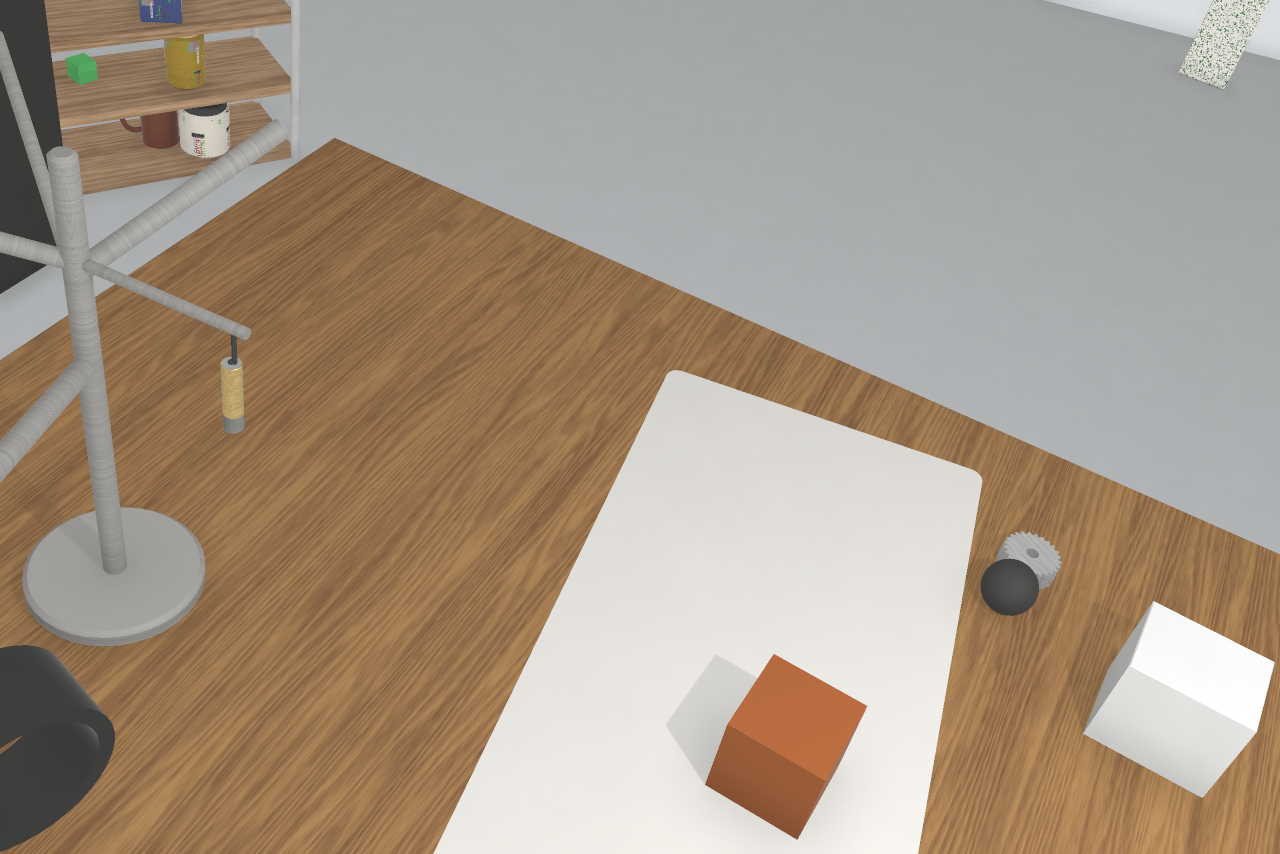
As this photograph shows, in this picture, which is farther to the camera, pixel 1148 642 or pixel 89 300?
pixel 1148 642

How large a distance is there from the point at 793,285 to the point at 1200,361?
0.808 metres

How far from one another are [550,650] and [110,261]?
0.357 m

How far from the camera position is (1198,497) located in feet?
7.628

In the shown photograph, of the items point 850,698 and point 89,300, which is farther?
point 850,698

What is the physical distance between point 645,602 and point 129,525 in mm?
336

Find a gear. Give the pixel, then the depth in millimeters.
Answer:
[1032,555], 994 millimeters

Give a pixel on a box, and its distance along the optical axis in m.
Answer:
(1180, 699), 0.838 m

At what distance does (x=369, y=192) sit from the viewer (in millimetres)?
1203

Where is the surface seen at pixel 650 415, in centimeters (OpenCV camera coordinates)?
(0.8, -0.9, 105.0)

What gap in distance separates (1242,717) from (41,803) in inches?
27.01

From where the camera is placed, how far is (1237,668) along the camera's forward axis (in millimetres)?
857

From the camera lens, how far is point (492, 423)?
1.013 meters

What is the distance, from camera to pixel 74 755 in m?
0.699

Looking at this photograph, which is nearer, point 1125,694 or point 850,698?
point 850,698

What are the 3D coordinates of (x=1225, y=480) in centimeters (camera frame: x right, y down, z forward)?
(102.3, 9.3, 237.2)

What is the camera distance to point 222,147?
2.514m

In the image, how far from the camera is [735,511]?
3.245 feet

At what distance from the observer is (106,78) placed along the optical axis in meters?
2.400
